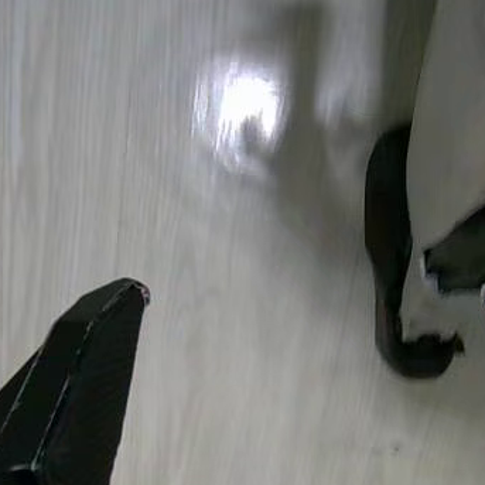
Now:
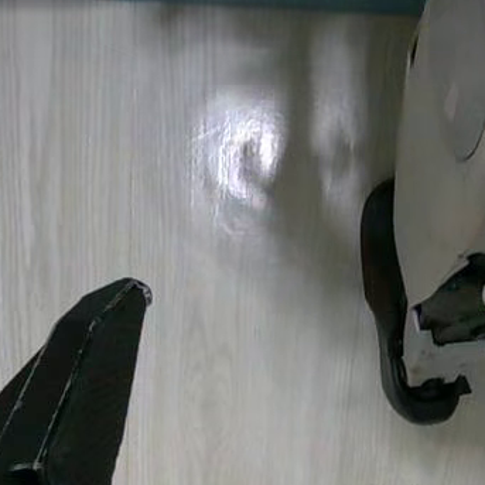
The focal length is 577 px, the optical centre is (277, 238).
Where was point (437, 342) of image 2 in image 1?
[442, 289]
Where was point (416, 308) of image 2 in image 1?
[424, 253]
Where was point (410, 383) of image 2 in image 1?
[404, 338]
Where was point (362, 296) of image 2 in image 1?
[362, 245]
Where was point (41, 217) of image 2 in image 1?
[31, 135]
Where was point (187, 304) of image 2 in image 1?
[179, 240]
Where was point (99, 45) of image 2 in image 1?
out of view
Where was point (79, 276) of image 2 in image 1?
[68, 201]
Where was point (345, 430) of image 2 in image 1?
[332, 381]
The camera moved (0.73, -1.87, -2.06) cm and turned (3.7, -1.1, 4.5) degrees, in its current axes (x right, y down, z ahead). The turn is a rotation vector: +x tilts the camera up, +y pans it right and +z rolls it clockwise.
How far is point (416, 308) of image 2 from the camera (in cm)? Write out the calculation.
In image 1: (424, 253)
Lens distortion: small
With the camera's turn undone = (424, 253) rotated by (-3.7, 1.1, -4.5) degrees = (439, 278)
Disparity in y = 278 − 308 = -30 px
Pixels from centre = 278 − 238 = 40 px
Depth = (focal length × move down − pixels from centre × move ahead) ÷ disparity = (577 × (-1.87) − 40 × (-2.06)) ÷ (-30) = (-1078.99 − (-82.4)) ÷ (-30) = -996.59 ÷ (-30) = 33.2 cm
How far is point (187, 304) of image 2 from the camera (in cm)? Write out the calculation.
In image 1: (179, 240)
Lens distortion: small
With the camera's turn undone = (179, 240) rotated by (-3.7, 1.1, -4.5) degrees = (192, 284)
Disparity in y = 284 − 304 = -20 px
Pixels from centre = 284 − 238 = 46 px
Depth = (focal length × move down − pixels from centre × move ahead) ÷ disparity = (577 × (-1.87) − 46 × (-2.06)) ÷ (-20) = (-1078.99 − (-94.76)) ÷ (-20) = -984.23 ÷ (-20) = 49.2 cm
